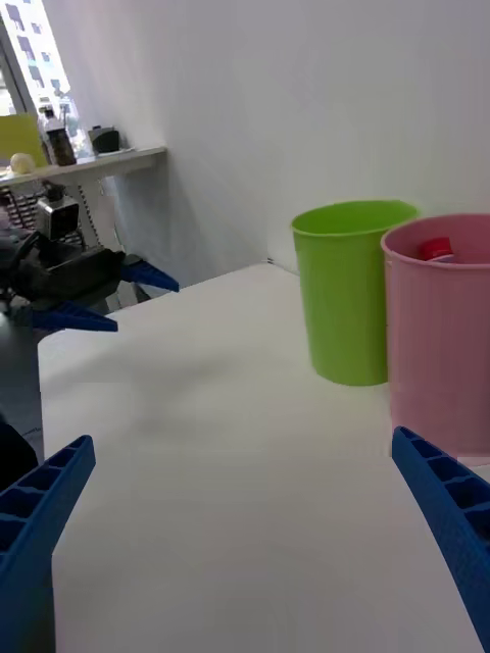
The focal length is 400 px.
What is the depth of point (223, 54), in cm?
91.5
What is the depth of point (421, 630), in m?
0.299
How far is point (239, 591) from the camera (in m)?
0.346
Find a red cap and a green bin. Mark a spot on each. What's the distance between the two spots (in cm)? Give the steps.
Red cap: pixel (436, 248), depth ≈ 44.5 cm
Green bin: pixel (346, 295), depth ≈ 49.0 cm
Offset in the image plane ≈ 10.2 cm
Depth offset = 49.0 − 44.5 = 4.5 cm
Straight-line distance = √(offset in the image plane² + depth offset²) = √(10.2² + 4.5²) = 11.1 cm
